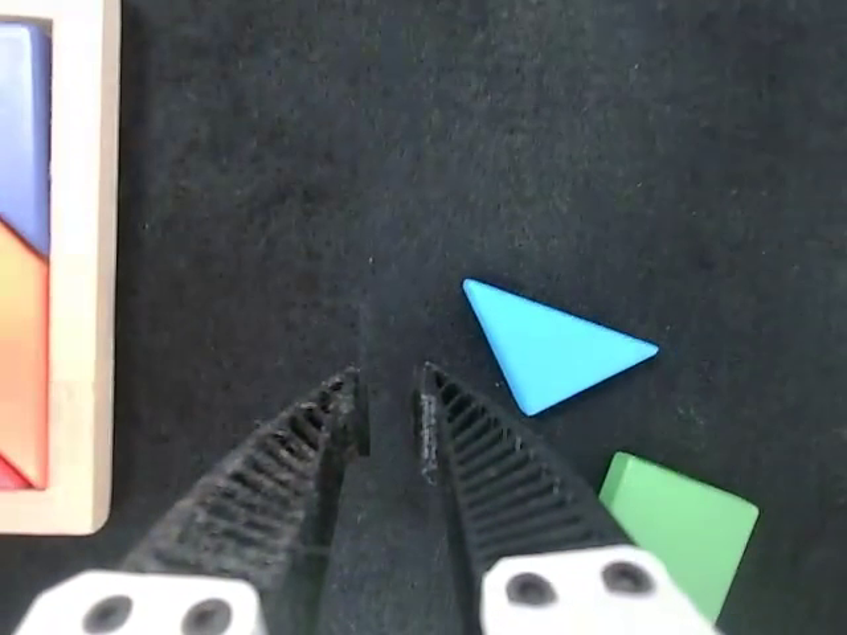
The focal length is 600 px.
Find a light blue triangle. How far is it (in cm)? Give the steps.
Location: (556, 345)
Opposite edges: (525, 414), (562, 311)
Span in pixels = sqrt((562 - 525)**2 + (414 - 311)**2) = 109 px
Physical span ~ 2.5 cm
Depth = focal length * physical span / span in pixels = 600 * 2.5 / 109 = 13.8 cm
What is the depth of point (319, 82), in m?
0.140
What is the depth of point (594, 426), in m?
0.147
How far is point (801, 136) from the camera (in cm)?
14.8
